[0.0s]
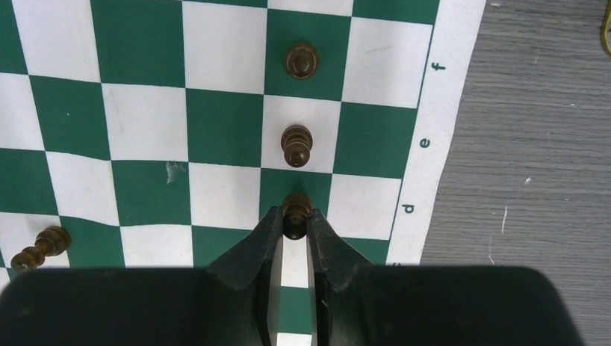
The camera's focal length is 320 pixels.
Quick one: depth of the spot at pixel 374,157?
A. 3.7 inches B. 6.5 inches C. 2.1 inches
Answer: B. 6.5 inches
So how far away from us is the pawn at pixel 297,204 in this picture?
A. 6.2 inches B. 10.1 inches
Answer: A. 6.2 inches
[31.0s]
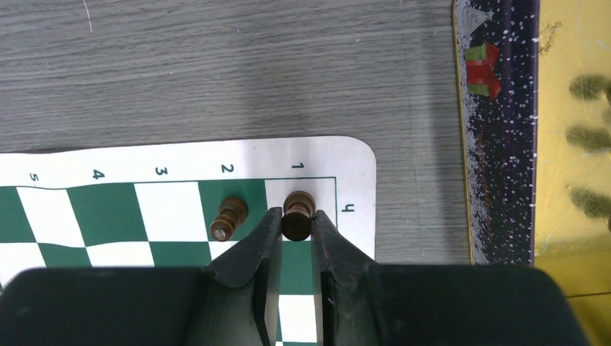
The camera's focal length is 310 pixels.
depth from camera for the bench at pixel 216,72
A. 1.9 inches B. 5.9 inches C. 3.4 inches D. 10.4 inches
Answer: B. 5.9 inches
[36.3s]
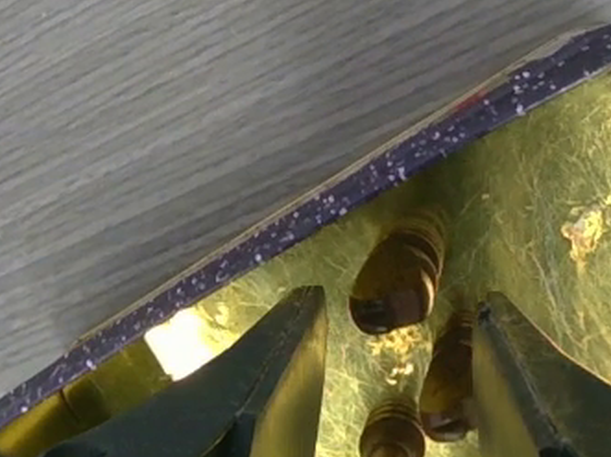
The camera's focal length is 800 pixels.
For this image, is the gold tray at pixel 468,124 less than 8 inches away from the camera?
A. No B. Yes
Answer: B. Yes
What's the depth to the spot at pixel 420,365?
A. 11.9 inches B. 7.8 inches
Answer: B. 7.8 inches
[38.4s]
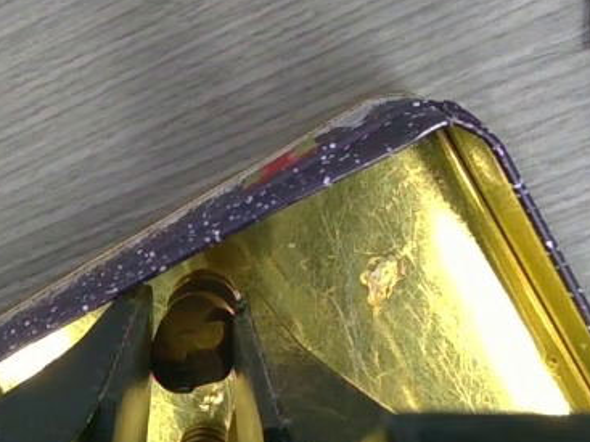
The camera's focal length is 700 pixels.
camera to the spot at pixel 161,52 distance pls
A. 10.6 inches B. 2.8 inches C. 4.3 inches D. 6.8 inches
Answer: D. 6.8 inches
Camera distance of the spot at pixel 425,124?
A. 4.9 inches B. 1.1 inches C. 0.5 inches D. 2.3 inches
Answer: A. 4.9 inches
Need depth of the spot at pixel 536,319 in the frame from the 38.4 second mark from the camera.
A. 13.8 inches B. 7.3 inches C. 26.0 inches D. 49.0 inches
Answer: B. 7.3 inches
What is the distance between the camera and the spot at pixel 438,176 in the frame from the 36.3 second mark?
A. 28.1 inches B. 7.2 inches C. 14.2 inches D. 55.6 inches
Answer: B. 7.2 inches
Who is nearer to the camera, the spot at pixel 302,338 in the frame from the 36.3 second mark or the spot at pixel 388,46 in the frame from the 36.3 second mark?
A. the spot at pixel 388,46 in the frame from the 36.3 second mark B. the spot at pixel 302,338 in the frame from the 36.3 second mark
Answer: B. the spot at pixel 302,338 in the frame from the 36.3 second mark
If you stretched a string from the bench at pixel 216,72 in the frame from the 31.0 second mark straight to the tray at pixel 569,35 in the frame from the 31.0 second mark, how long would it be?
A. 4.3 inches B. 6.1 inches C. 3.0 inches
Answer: B. 6.1 inches
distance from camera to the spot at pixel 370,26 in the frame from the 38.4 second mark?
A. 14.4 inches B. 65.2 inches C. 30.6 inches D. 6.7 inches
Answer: D. 6.7 inches
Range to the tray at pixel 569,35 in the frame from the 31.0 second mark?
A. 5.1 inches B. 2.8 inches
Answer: A. 5.1 inches
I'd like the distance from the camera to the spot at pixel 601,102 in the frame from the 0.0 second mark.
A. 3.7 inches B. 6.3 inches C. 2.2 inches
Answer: B. 6.3 inches
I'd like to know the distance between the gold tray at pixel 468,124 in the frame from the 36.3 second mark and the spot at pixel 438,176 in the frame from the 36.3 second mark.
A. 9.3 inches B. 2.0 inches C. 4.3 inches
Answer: B. 2.0 inches
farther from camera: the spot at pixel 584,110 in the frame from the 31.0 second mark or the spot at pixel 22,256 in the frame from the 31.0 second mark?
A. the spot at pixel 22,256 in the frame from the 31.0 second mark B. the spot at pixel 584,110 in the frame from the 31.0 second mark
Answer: A. the spot at pixel 22,256 in the frame from the 31.0 second mark
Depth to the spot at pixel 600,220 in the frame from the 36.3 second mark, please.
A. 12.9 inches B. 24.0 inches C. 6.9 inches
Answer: C. 6.9 inches
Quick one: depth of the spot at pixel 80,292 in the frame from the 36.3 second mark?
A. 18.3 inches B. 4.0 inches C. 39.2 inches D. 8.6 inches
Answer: D. 8.6 inches
